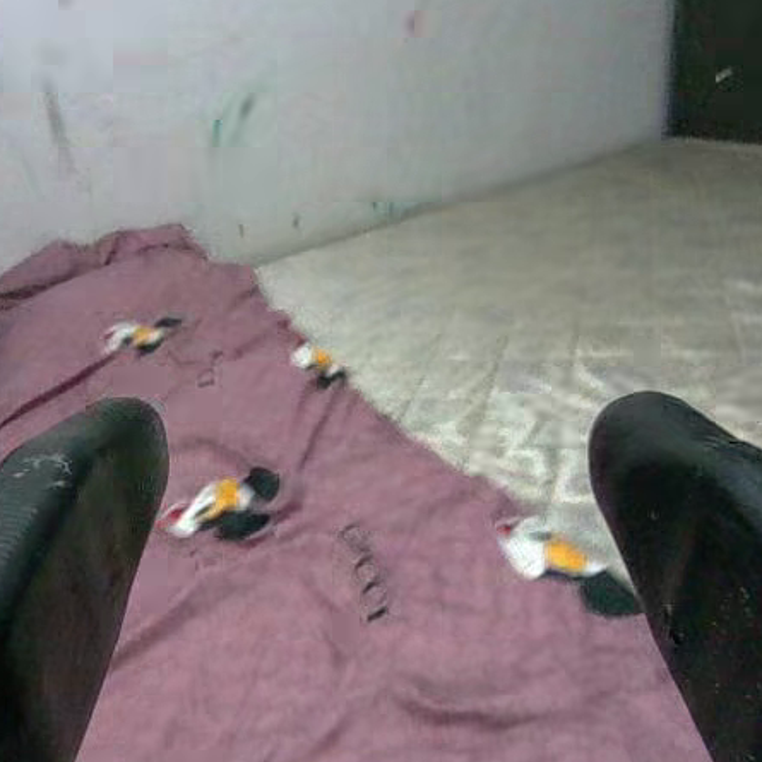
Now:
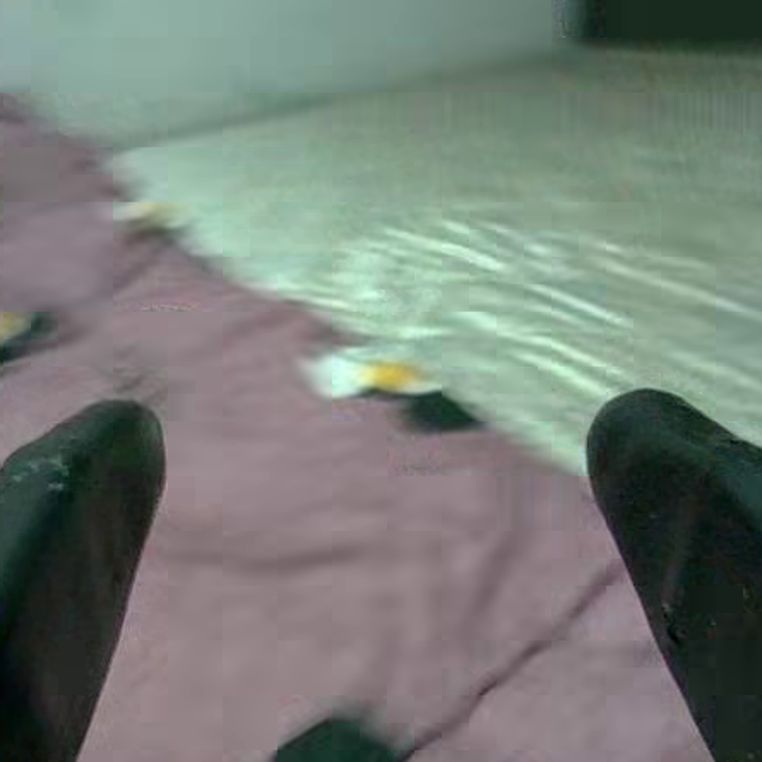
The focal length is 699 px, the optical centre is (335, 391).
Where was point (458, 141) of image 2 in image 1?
[574, 265]
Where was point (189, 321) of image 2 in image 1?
[391, 489]
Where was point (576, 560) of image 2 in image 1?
hidden
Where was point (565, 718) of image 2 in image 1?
out of view
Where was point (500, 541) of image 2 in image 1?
[679, 724]
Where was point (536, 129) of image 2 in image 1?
[646, 252]
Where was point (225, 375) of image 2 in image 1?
[433, 547]
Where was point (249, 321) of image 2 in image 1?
[440, 492]
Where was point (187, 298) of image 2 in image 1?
[382, 463]
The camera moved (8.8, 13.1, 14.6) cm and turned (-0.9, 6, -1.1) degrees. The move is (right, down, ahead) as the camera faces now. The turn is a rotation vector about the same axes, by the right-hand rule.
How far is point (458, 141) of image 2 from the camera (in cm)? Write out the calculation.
In image 1: (574, 265)
Lens distortion: small
With the camera's turn undone = (574, 265) rotated by (0.9, -6, 1.1) degrees = (498, 261)
Parallax in y = 261 - 141 = 120 px
Pixels from centre = 261 - 391 = -130 px
Depth = (focal length × move down - pixels from centre × move ahead) / parallax = (699 × 13.1 - (-130) × 14.6) / 120 = (9156.9 - (-1898)) / 120 = 11054.9 / 120 = 92.1 cm
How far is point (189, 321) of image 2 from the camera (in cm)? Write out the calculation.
In image 1: (391, 489)
Lens distortion: small
With the camera's turn undone = (391, 489) rotated by (0.9, -6, 1.1) degrees = (316, 478)
Parallax in y = 478 - 321 = 157 px
Pixels from centre = 478 - 391 = 87 px
Depth = (focal length × move down - pixels from centre × move ahead) / parallax = (699 × 13.1 - 87 × 14.6) / 157 = (9156.9 - 1270.2) / 157 = 7886.7 / 157 = 50.2 cm
